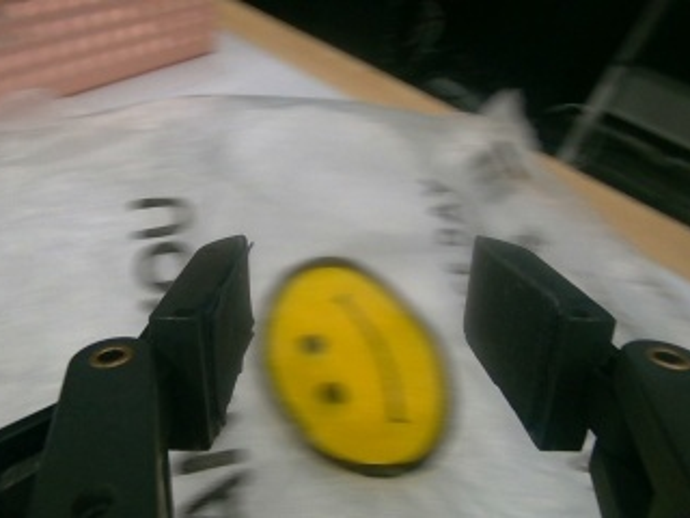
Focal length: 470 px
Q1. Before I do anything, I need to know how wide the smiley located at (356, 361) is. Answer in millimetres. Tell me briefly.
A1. About 111 millimetres across.

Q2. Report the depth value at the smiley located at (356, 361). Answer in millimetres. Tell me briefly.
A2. Roughly 234 millimetres.

